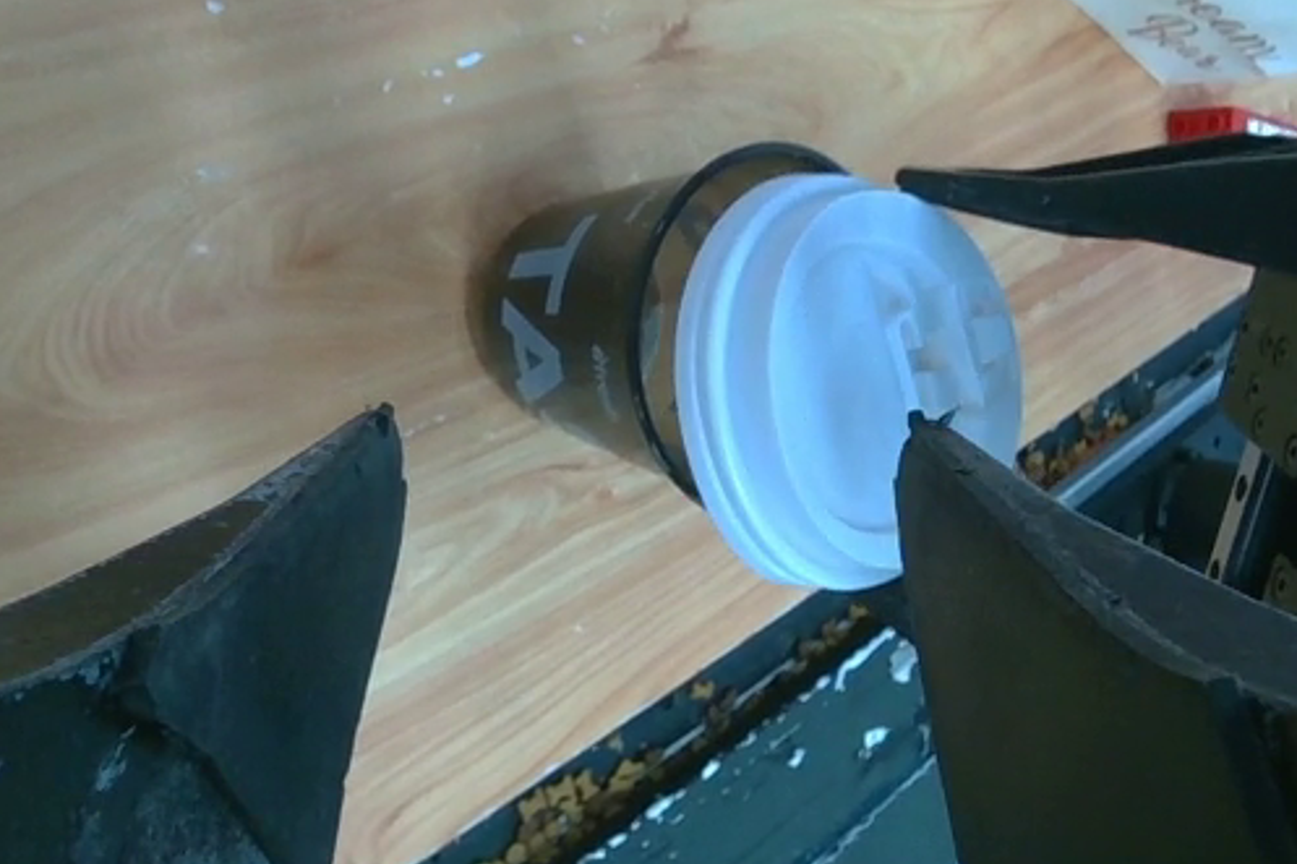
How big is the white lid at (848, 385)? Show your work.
True size ≈ 8.3 cm
Opposite edges: (848, 178), (848, 588)
Size in pixels = 588 - 178 = 410 px
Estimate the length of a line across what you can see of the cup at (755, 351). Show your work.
True size ≈ 7.4 cm
Opposite edges: (668, 476), (873, 186)
Size in pixels = √((873 - 668)² + (476 - 186)²) = 355 px
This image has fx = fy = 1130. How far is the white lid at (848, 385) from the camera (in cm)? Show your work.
Depth = focal length · true size / size in pixels = 1130 · 8.3 / 410 = 22.9 cm
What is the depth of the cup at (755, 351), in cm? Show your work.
Depth = focal length · true size / size in pixels = 1130 · 7.4 / 355 = 23.6 cm
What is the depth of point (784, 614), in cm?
41.3
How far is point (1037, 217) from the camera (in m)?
0.216
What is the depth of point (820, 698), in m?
0.421
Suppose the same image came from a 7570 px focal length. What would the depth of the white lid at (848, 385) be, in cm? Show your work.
Depth = focal length · true size / size in pixels = 7570 · 8.3 / 410 = 153.2 cm
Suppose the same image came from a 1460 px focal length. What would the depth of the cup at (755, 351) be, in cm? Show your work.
Depth = focal length · true size / size in pixels = 1460 · 7.4 / 355 = 30.4 cm
